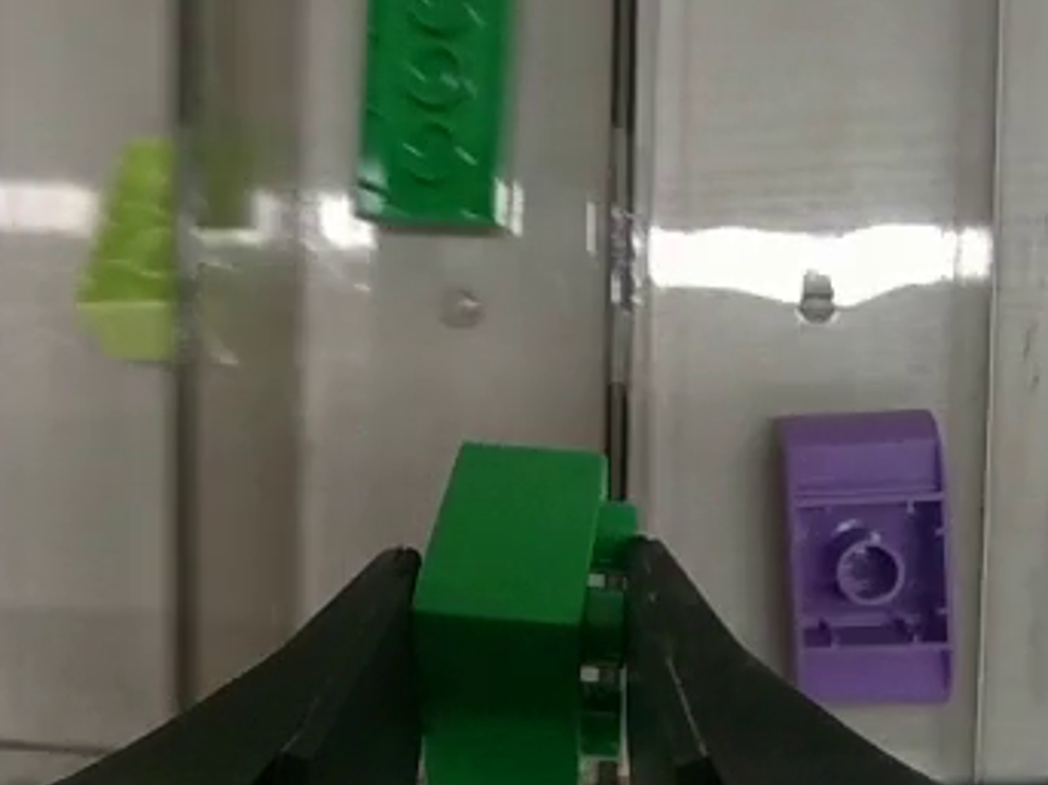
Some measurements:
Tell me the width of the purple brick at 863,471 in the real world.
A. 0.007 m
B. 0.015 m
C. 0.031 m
C
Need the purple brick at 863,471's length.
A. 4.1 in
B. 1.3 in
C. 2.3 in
C
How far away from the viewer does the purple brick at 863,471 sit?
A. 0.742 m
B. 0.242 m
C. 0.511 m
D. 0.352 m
B
